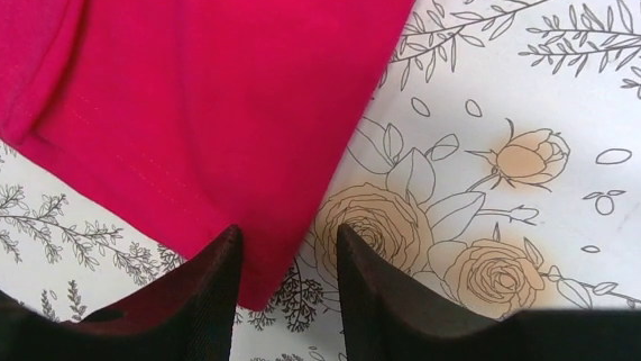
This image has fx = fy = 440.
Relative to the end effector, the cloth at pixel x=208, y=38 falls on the left.
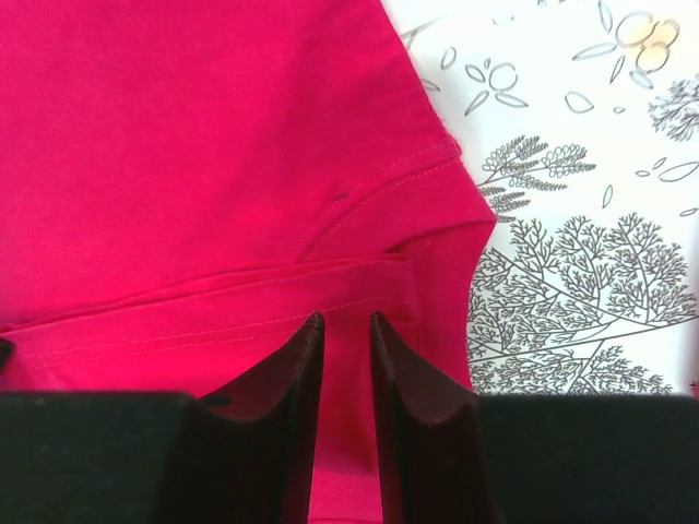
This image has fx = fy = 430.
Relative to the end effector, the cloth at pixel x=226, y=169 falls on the left.
